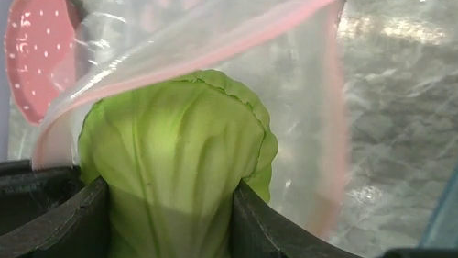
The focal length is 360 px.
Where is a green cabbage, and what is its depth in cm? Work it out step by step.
Location: (172, 145)
Endpoints: (111, 210), (270, 167)
Apparent size = √((270 - 111)² + (210 - 167)²) = 165 px
Real size ≈ 6.2 cm
Depth = focal length × real size / apparent size = 360 × 6.2 / 165 = 13.5 cm
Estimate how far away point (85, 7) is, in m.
0.443
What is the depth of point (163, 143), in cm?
12.5
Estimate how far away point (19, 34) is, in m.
0.534
